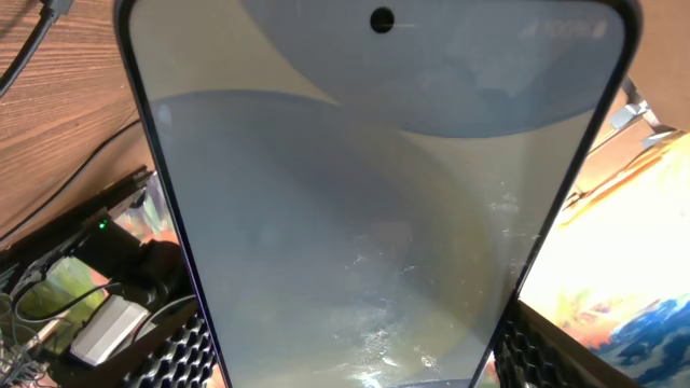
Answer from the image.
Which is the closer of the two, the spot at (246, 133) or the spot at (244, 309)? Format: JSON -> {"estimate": "spot at (246, 133)"}
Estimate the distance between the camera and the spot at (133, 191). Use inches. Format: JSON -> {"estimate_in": 21}
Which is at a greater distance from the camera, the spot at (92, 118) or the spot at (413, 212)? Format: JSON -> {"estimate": "spot at (92, 118)"}
